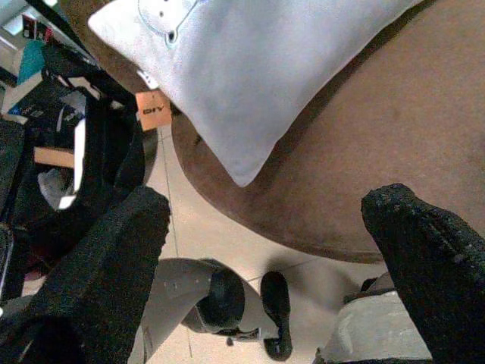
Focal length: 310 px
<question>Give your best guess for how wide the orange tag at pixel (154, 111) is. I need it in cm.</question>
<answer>Close to 4.4 centimetres.</answer>
